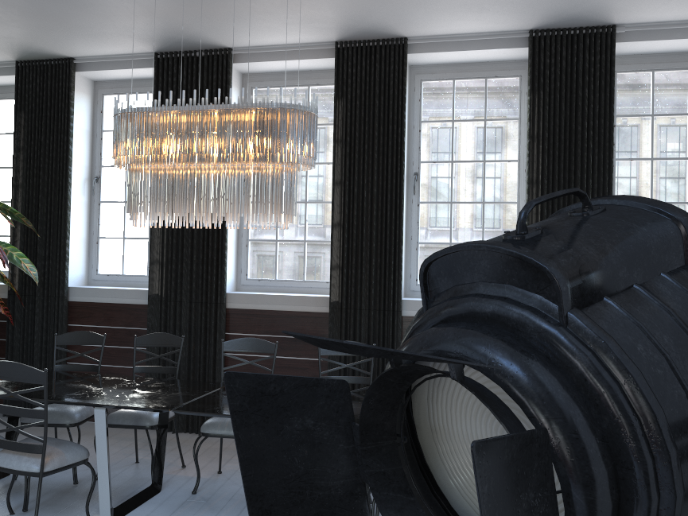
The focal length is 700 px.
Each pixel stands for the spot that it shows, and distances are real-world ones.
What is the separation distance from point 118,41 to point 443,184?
2.99 m

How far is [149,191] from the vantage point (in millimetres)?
4062

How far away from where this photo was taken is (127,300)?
6.26 metres

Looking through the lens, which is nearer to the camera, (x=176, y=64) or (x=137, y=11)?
(x=137, y=11)

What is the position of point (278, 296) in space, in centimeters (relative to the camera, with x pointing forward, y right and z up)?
(593, -55, -33)

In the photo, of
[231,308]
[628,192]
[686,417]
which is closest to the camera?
[686,417]

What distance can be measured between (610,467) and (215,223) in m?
3.61

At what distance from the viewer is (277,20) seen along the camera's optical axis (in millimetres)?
5255

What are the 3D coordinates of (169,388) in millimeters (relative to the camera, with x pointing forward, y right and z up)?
(4323, -1077, -803)

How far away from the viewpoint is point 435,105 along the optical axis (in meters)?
6.00

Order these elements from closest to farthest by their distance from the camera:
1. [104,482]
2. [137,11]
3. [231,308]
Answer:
1. [104,482]
2. [137,11]
3. [231,308]

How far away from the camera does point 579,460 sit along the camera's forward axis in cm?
52

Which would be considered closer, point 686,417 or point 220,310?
point 686,417

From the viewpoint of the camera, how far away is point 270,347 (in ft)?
16.1

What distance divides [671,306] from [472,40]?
5.32 metres

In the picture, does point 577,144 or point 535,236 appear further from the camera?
point 577,144

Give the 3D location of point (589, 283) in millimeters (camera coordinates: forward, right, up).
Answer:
(588, 202, -21)

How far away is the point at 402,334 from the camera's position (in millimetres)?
5678

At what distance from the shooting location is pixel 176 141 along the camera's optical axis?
3.96m

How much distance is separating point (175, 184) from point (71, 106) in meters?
2.92

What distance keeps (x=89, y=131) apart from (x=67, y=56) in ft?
2.40

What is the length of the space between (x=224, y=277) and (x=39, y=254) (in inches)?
71.9

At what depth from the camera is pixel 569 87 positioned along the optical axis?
5.32 metres
